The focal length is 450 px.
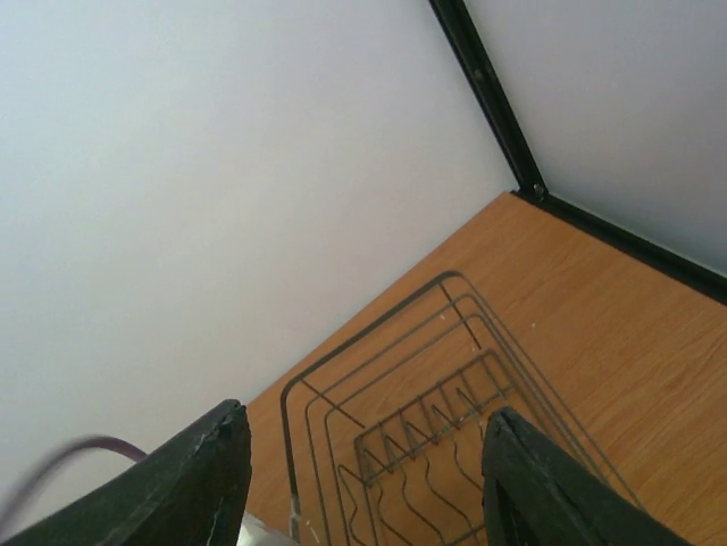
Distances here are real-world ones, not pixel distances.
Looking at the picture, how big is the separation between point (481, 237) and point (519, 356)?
226 millimetres

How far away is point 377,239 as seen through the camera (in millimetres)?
696

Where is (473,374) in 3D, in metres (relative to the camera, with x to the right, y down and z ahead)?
(0.130, 0.123, 0.526)

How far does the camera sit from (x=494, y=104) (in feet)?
2.07

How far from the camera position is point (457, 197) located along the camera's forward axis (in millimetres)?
707

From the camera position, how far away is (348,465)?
1.789ft

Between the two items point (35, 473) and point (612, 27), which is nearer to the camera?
point (612, 27)

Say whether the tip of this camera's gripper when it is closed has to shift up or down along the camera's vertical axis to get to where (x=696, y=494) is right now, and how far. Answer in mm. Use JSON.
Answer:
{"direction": "down", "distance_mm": 139}

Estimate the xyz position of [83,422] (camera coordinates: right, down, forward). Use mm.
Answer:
(-434, 235, 682)

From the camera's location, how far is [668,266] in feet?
1.62

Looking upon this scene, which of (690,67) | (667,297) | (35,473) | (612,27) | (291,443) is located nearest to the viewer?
(690,67)

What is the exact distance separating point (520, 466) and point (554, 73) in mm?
521

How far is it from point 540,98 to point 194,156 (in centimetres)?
43.9

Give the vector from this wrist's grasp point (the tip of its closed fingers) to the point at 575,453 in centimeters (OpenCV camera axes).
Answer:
(19.4, 13.5, 31.1)

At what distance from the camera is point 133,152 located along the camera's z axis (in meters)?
0.54

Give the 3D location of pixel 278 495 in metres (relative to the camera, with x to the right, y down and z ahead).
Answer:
(-0.110, 0.293, 0.578)

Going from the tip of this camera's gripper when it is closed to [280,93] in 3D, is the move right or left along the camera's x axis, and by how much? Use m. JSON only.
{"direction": "left", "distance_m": 0.106}

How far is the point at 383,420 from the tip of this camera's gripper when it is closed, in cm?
48.7

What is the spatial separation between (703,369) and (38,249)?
0.74 metres

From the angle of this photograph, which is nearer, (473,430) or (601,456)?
(601,456)

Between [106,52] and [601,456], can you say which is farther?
[106,52]

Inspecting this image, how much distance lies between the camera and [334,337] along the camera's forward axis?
72.4 cm

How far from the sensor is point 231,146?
0.57m

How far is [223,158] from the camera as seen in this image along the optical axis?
57.1cm

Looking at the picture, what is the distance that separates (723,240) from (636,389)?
0.17 meters

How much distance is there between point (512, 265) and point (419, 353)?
0.17 metres

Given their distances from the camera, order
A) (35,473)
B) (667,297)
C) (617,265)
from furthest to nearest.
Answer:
(35,473)
(617,265)
(667,297)
